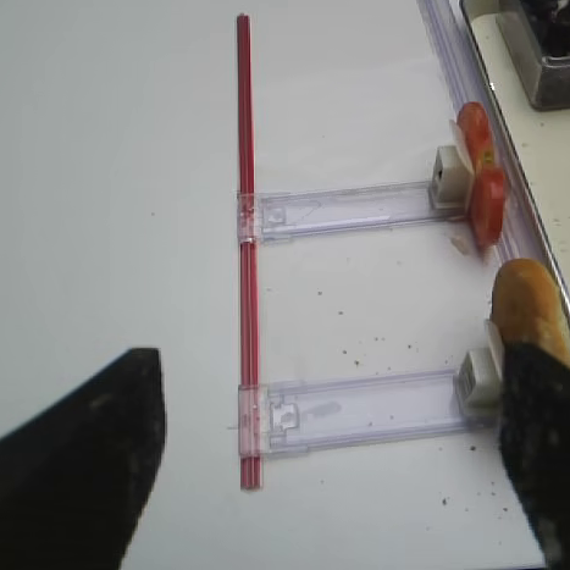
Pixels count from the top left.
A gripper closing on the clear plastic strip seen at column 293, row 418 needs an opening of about 3.5 cm.
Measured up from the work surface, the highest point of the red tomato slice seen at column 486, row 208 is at 5.5 cm.
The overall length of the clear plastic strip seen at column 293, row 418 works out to 12.2 cm.
